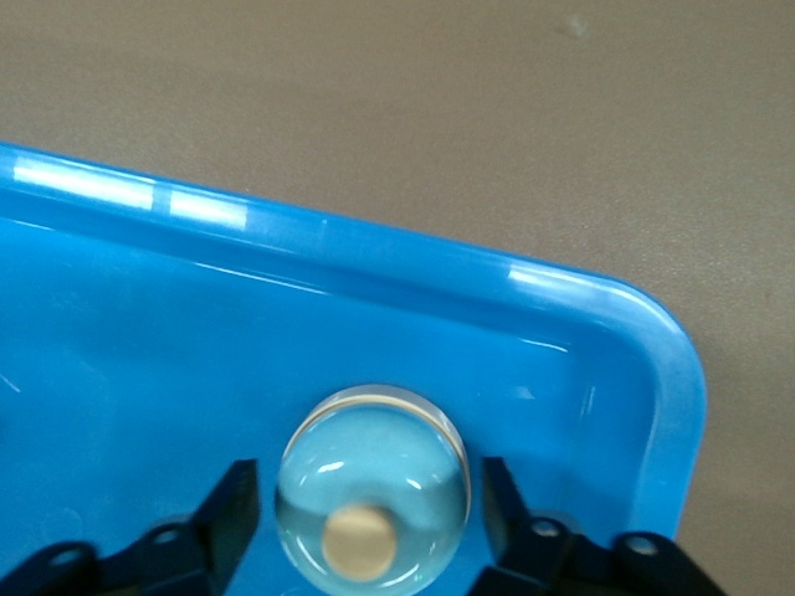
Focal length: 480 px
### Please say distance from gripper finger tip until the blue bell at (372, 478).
about 3 cm

